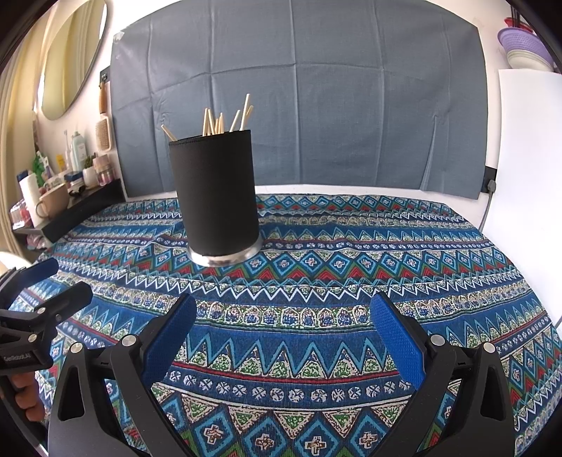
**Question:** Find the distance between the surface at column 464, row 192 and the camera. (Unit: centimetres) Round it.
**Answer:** 47 cm

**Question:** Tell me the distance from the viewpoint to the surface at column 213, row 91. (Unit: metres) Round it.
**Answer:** 0.43 m

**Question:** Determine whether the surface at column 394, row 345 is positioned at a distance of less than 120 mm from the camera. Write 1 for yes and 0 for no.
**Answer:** 1

